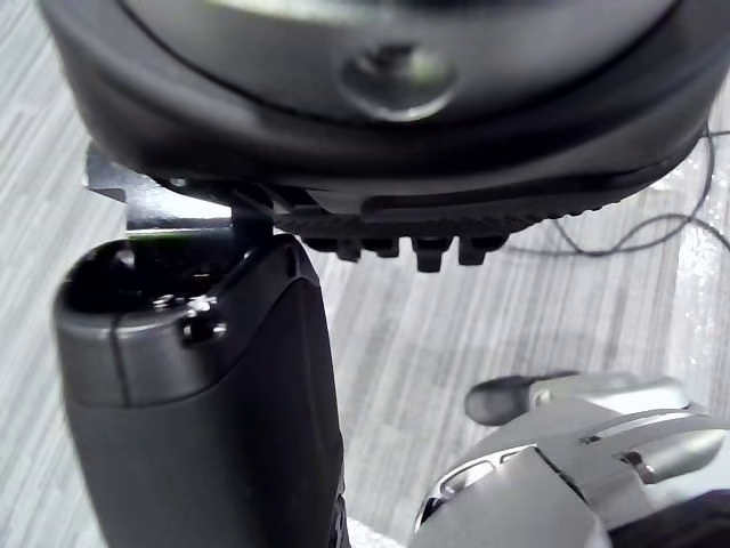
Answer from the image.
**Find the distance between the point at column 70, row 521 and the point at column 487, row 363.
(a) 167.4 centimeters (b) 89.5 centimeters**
b

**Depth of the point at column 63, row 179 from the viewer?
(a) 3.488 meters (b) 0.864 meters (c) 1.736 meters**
b

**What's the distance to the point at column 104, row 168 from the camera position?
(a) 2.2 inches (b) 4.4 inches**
a

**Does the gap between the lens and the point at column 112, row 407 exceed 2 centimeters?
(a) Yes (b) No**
a

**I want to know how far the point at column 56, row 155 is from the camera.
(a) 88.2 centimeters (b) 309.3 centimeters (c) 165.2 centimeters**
a

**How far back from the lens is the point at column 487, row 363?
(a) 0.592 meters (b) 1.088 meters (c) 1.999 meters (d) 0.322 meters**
a

